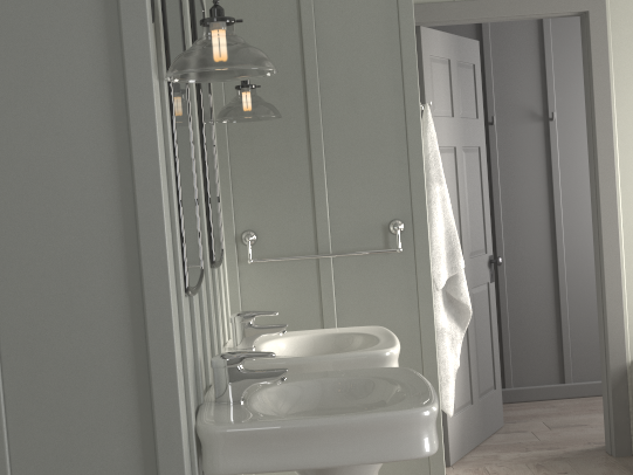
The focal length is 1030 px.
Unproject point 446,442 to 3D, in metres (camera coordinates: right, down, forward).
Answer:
(0.62, 0.98, 4.95)

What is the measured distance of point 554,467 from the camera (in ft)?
15.8

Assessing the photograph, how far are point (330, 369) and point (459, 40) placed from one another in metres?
2.74

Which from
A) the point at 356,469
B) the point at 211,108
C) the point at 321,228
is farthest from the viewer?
the point at 321,228

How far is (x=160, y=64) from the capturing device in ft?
7.14

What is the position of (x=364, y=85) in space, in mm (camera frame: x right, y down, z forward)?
(177, -555, 3790)

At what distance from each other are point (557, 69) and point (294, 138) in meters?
2.87

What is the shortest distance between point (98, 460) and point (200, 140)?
131cm

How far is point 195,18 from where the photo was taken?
3.03 meters

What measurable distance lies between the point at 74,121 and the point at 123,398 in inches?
21.8

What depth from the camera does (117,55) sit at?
2.02 metres

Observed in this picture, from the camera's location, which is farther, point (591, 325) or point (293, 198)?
point (591, 325)

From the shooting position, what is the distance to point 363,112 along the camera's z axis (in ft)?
12.4

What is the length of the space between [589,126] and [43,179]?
3427 mm

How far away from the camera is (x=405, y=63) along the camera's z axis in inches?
149

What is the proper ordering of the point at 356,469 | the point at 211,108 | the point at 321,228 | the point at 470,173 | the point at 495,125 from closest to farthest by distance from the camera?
1. the point at 356,469
2. the point at 211,108
3. the point at 321,228
4. the point at 470,173
5. the point at 495,125

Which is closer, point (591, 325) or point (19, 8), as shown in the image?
point (19, 8)

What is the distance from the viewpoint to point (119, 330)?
2.04 metres

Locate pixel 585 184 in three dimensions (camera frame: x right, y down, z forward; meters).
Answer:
(1.61, -0.32, 6.18)

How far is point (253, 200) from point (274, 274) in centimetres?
28

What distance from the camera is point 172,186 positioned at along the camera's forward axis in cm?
219

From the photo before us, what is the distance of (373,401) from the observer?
103 inches

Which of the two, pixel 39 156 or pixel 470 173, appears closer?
pixel 39 156
